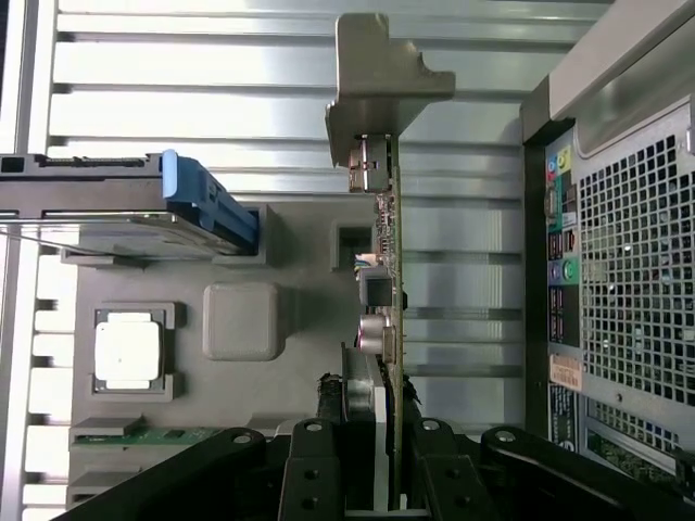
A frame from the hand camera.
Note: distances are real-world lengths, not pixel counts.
The distance from pixel column 163, row 404 to pixel column 630, row 413 is 274mm.
The distance from the camera to pixel column 445, row 447 comes out to 100mm.
Along the camera's viewing axis, pixel column 60, row 393 is 298mm out.
In this photo, of pixel column 555, row 102 and pixel column 163, row 404, the more distant one is pixel column 163, row 404.
The scene depth at pixel column 502, row 112 is 309mm.
In this image, the depth of pixel column 305, row 480 is roughly 85mm.
Seen from the camera, pixel column 630, row 413 lies at a depth of 198mm.
